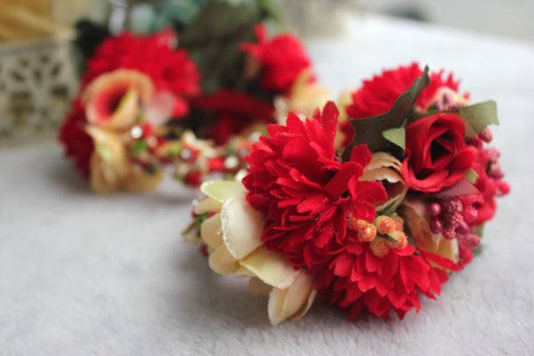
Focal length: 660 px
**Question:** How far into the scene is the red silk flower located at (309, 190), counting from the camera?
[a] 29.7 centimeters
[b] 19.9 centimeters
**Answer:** b

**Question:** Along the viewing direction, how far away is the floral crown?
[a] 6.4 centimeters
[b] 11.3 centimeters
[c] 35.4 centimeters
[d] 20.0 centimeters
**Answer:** d

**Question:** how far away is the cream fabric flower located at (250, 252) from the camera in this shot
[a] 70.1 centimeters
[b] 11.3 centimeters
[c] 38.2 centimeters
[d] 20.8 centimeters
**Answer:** d

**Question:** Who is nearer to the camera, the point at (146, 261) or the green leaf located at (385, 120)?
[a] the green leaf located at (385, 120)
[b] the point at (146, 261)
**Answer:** a

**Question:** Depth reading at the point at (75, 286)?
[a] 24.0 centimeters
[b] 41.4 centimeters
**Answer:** a

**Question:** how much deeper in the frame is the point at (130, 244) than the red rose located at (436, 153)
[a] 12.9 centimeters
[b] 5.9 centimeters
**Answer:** b

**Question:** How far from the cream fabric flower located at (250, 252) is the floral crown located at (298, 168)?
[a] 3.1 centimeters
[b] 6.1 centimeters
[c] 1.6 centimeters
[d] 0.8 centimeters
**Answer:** a

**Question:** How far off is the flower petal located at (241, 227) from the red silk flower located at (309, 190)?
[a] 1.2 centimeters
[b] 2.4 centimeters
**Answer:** b

